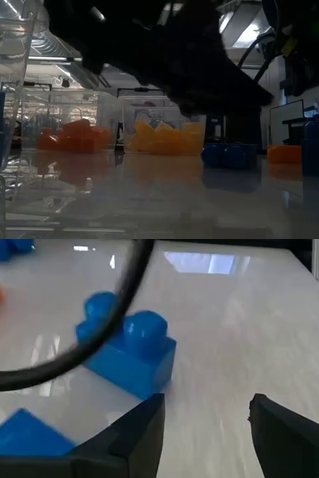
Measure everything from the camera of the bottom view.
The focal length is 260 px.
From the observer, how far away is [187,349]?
0.225m

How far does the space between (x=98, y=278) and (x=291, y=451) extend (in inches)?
10.64

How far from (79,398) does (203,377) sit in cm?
9.3

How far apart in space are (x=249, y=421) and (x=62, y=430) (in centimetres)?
12.5

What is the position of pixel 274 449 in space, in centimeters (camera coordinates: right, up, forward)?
(3.5, -2.8, 7.7)

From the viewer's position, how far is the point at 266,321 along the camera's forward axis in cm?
26.2

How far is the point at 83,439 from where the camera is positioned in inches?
6.46

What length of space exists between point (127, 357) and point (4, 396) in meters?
0.090

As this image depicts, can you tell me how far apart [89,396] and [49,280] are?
15.8 cm

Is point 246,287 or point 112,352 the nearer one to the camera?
point 112,352

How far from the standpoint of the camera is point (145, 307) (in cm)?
26.1

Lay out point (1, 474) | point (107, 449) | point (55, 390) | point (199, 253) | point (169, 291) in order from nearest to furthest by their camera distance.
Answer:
1. point (1, 474)
2. point (107, 449)
3. point (55, 390)
4. point (169, 291)
5. point (199, 253)

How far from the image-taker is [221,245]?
0.379 meters

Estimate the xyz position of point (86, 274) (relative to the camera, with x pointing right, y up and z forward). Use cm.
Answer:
(-8.1, 9.4, 29.5)

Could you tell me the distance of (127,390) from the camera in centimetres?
18.8

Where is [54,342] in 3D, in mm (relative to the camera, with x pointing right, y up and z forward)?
(-86, 14, 219)

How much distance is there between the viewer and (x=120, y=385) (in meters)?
0.189

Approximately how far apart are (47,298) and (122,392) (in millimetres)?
135

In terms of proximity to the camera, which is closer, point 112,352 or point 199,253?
point 112,352

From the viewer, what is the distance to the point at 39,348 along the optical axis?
213 mm

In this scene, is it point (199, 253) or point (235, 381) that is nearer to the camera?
point (235, 381)

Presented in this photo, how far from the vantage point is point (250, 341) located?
0.785ft

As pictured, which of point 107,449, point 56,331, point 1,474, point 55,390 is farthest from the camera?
point 56,331
